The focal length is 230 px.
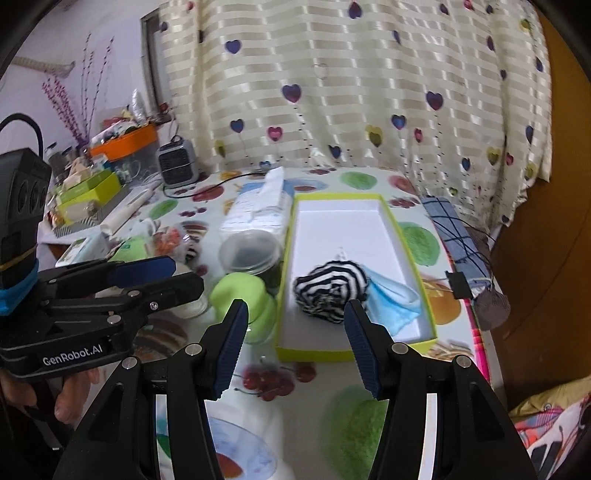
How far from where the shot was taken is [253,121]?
61.7 centimetres

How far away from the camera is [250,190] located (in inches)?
13.26

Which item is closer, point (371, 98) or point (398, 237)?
point (398, 237)

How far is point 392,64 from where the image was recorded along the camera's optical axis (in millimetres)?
429

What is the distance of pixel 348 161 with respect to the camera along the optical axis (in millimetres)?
675

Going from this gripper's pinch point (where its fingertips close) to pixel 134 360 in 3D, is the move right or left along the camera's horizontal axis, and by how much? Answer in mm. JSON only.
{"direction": "left", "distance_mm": 62}

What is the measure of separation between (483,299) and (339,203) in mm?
547

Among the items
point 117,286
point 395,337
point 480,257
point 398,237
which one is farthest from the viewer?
point 480,257

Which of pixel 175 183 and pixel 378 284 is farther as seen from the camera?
pixel 175 183

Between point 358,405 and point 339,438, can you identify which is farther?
point 358,405

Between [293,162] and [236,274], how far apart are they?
0.579m

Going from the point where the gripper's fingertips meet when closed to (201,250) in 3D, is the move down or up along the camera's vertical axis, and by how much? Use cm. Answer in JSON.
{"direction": "up", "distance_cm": 3.3}

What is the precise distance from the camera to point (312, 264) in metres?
0.300

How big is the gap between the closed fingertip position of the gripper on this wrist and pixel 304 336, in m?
0.107

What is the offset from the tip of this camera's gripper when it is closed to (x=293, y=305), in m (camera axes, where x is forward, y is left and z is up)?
(0.121, 0.002, -0.029)

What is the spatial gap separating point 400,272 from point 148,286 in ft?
0.905

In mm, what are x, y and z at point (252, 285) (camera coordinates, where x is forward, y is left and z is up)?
(203, 38, -35)

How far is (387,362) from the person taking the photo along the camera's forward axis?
72 millimetres

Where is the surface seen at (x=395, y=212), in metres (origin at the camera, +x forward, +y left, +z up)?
(0.380, -0.184, 0.063)

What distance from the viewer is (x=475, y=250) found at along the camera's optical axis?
1.727 feet

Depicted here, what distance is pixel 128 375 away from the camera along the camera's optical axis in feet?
0.179

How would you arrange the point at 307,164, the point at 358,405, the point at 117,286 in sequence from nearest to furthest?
1. the point at 117,286
2. the point at 358,405
3. the point at 307,164

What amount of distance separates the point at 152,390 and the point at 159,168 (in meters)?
0.650

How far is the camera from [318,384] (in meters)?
0.181

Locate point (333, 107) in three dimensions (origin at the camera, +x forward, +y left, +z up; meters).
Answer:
(0.573, -0.118, 0.415)

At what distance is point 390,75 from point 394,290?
60.6 centimetres

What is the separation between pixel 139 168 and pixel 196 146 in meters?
0.286
